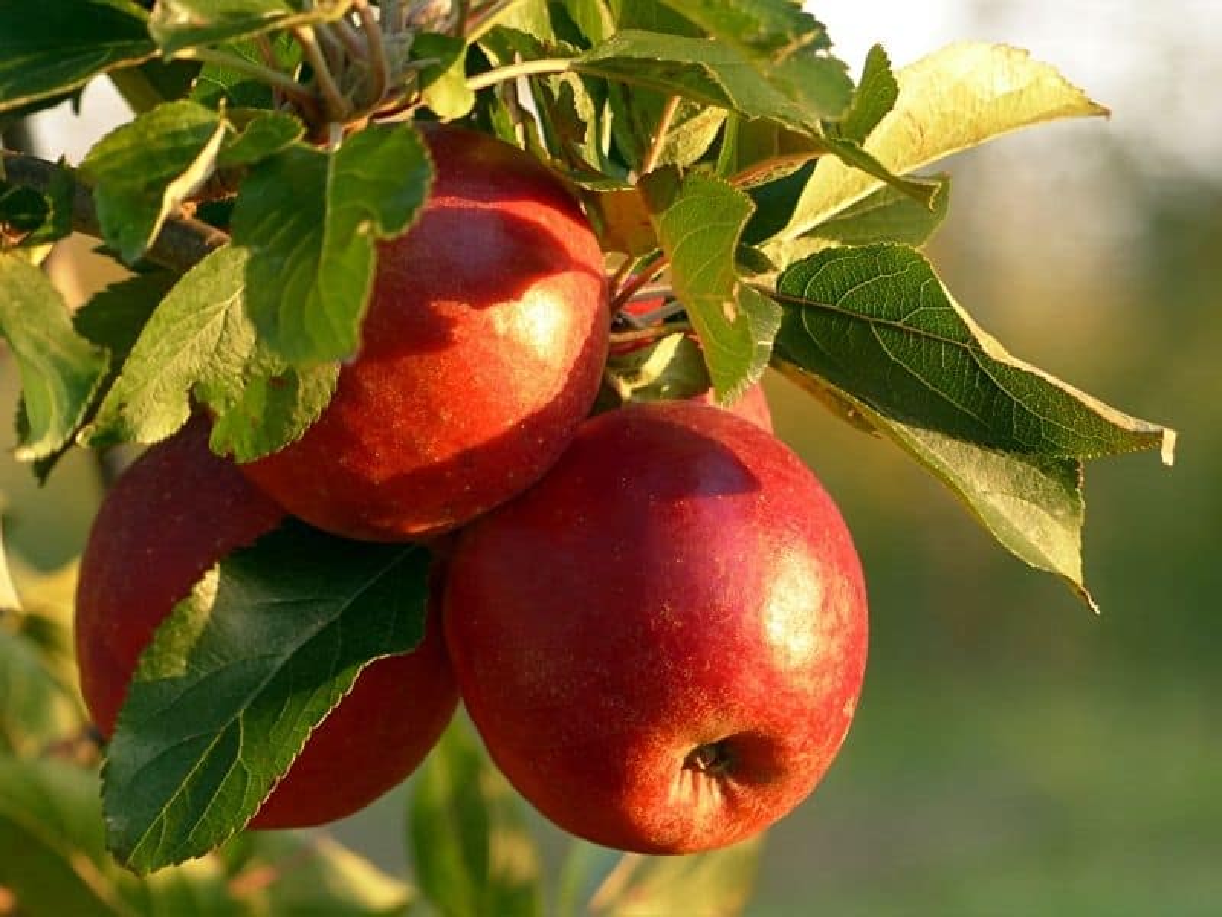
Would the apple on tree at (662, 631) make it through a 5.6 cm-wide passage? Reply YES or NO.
NO
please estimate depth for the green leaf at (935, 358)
44.6 cm
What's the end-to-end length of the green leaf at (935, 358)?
7.2 cm
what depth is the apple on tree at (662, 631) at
42.7 cm
